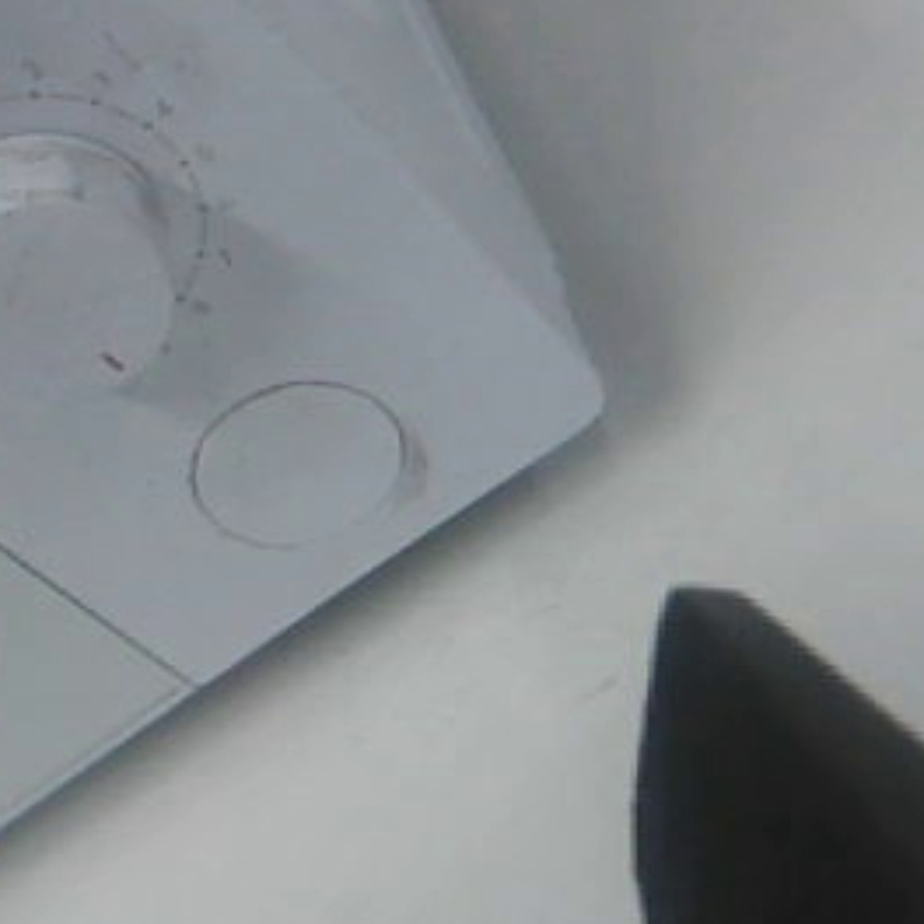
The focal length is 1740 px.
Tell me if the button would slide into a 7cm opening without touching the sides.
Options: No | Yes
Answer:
Yes
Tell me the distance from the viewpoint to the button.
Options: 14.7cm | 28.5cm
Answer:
28.5cm
